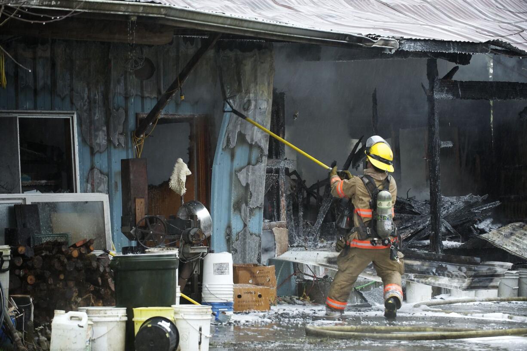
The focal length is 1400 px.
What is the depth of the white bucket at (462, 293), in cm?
2145.3
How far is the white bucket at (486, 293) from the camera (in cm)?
2150.0
